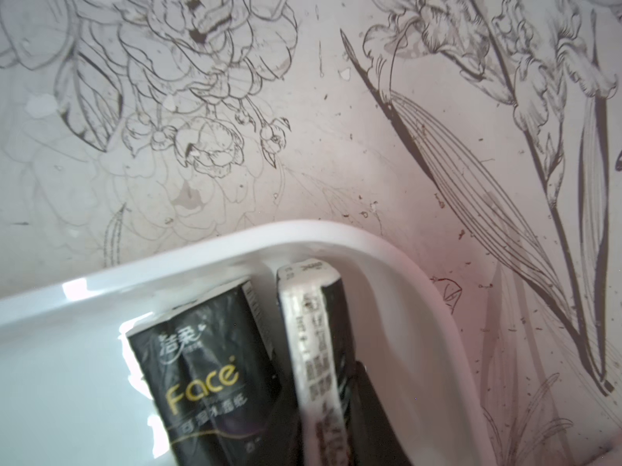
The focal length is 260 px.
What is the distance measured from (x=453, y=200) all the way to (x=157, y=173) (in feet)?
0.53

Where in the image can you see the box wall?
(202, 251)

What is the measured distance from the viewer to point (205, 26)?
0.14 meters

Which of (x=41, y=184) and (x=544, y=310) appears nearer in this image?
(x=41, y=184)

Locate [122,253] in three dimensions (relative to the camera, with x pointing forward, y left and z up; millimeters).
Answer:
(125, 85, -9)

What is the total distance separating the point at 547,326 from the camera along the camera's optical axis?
15.8 centimetres

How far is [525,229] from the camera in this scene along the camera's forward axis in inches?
6.26

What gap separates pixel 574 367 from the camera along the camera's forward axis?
160 millimetres

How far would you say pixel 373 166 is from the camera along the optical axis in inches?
5.72

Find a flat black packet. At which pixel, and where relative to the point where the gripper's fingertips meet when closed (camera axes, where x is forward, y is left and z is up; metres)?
(202, 379), offset (0.008, 0.048, -0.003)

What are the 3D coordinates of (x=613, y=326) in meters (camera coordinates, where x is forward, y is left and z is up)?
(0.166, -0.206, -0.060)

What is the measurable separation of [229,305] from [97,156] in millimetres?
90

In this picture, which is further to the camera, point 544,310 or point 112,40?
point 544,310

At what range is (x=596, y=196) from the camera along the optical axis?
0.17m

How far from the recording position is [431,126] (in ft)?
0.50

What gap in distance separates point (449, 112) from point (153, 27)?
165 millimetres

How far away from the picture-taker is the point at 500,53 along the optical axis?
16.2cm

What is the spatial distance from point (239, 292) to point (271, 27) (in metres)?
0.13

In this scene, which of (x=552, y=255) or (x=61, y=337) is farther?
(x=552, y=255)
